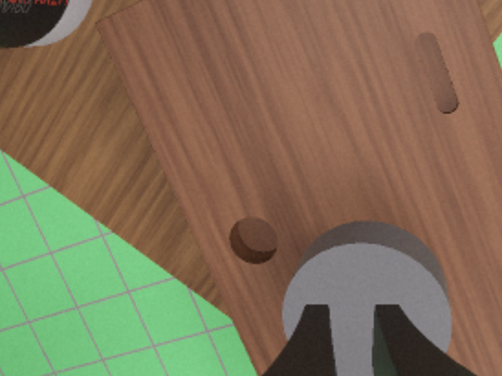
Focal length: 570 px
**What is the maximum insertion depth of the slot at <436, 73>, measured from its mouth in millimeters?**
Roughly 3 mm.

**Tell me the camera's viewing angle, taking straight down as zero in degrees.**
Roughly 23 degrees.

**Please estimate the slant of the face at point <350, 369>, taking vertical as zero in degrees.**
Roughly 90 degrees.

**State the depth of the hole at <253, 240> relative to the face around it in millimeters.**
Roughly 11 mm.

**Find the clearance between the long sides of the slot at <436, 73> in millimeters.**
Roughly 7 mm.

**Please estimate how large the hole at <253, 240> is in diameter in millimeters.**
Roughly 18 mm.

